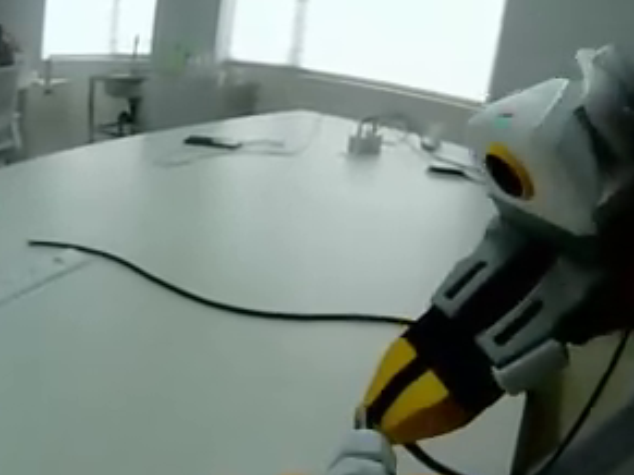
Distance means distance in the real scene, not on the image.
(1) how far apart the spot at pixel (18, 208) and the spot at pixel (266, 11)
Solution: 262.5 centimetres
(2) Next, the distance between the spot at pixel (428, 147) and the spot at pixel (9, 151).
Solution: 267.4 centimetres
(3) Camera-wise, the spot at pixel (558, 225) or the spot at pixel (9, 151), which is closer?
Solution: the spot at pixel (558, 225)
